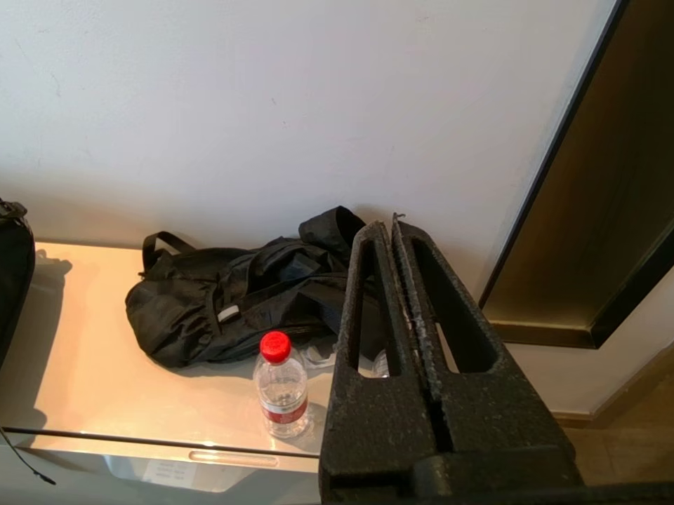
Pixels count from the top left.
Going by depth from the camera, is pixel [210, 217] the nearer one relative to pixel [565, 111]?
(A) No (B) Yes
(A)
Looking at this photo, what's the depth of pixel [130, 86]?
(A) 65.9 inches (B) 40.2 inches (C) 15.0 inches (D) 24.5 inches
(D)
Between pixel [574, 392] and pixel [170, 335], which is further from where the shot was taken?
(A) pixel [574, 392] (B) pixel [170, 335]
(A)
